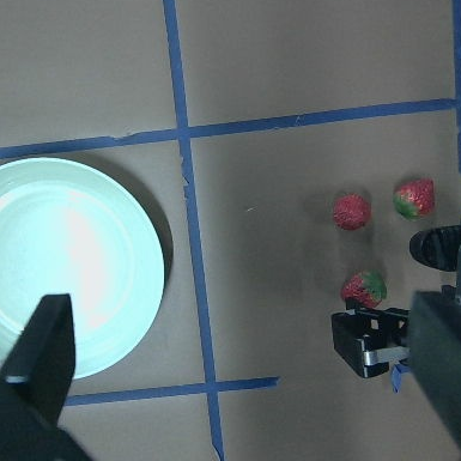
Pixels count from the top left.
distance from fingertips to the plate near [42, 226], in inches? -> 14.4
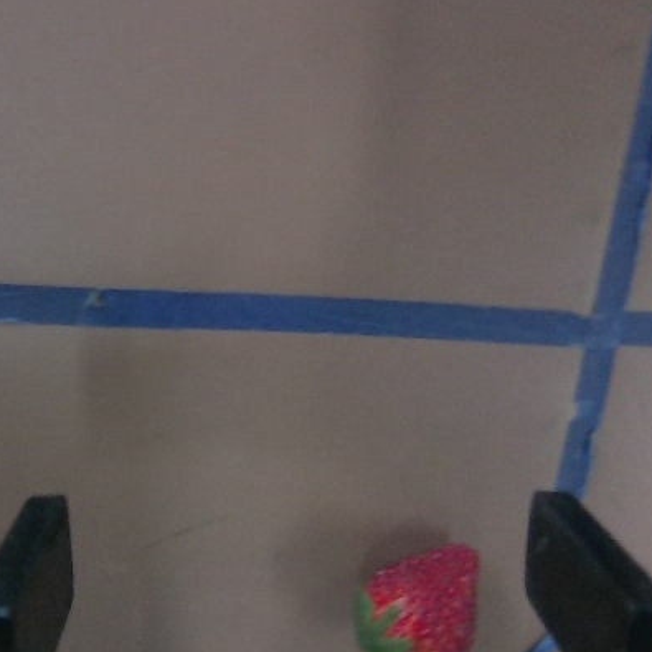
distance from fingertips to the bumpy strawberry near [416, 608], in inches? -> 3.2
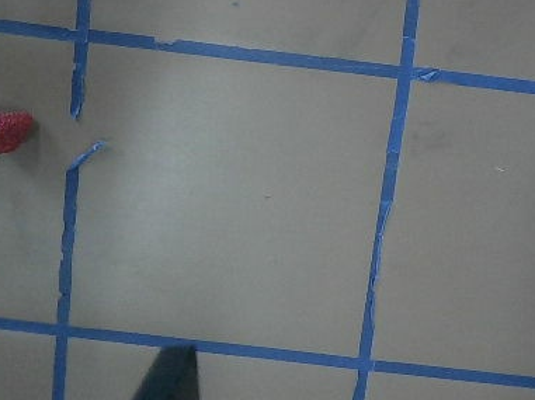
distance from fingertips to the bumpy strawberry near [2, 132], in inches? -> 16.0
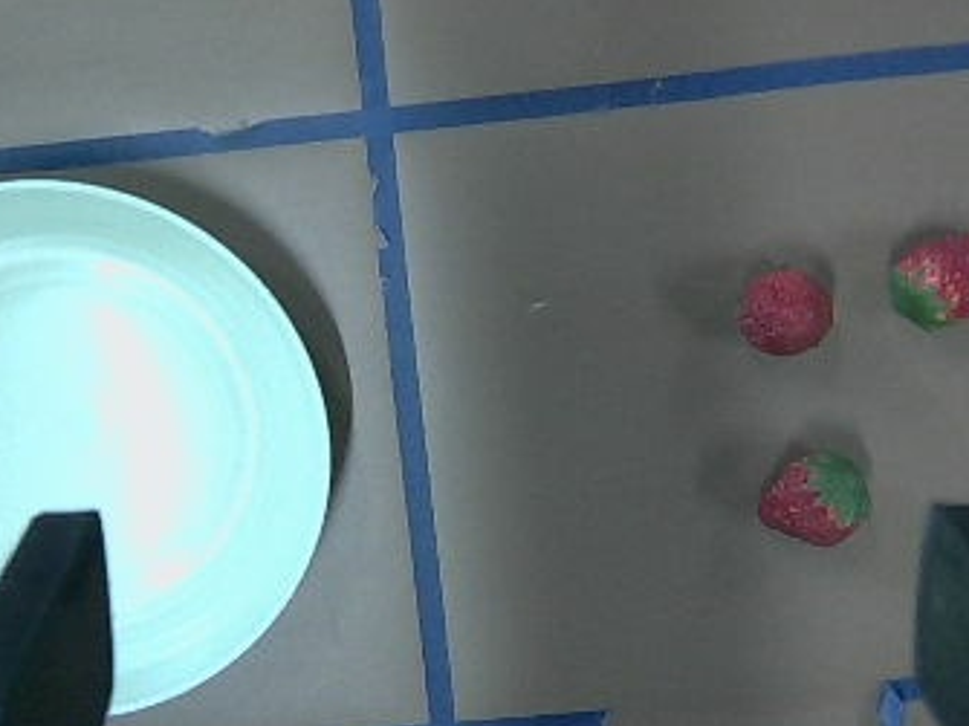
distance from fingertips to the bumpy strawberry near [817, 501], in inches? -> 13.4
